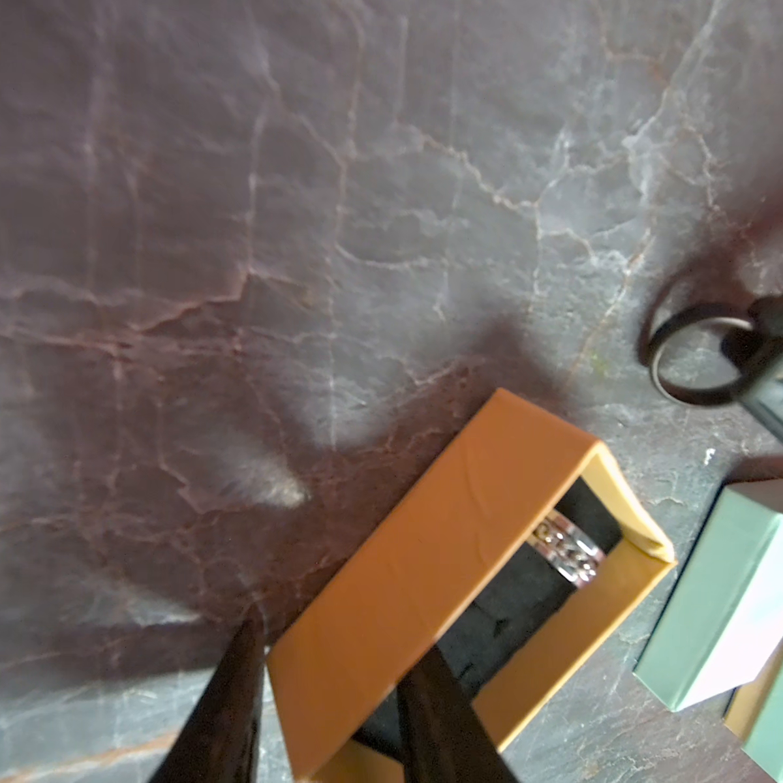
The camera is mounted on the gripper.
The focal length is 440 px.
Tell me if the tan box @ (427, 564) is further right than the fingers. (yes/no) Yes
